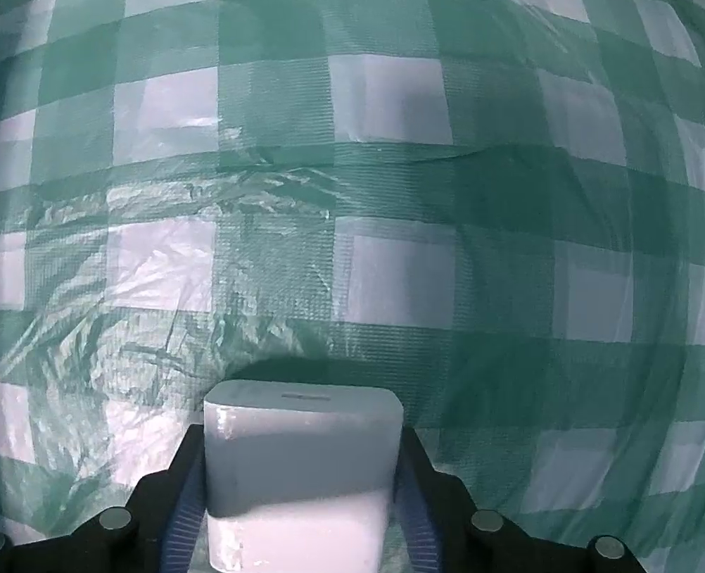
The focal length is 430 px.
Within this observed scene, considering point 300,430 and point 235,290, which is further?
point 235,290

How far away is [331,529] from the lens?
9.2 centimetres

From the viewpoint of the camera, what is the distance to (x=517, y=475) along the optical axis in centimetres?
12.3

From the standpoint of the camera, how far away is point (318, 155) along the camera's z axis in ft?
0.395

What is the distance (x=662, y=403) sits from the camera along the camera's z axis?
0.126m

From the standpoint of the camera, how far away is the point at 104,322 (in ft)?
0.382

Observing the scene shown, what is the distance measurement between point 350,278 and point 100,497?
11.0 centimetres

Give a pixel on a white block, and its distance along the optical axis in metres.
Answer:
[300, 479], 0.091 metres

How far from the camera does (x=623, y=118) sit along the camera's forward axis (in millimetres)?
126

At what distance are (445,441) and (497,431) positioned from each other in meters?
0.017

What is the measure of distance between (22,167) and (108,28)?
58mm

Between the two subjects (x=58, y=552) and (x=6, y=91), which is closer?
(x=58, y=552)

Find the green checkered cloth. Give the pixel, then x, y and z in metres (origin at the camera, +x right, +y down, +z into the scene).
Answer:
[388,190], at (0.010, -0.027, 0.121)

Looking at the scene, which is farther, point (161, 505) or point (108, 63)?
point (108, 63)

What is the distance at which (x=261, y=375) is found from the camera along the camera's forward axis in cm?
11.9

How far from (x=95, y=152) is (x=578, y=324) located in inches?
6.38

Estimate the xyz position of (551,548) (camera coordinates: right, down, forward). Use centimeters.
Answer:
(4.1, 5.0, 6.8)

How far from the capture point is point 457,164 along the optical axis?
0.123 m

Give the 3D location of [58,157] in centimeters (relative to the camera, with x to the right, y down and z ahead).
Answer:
(-9.5, -4.6, 11.6)
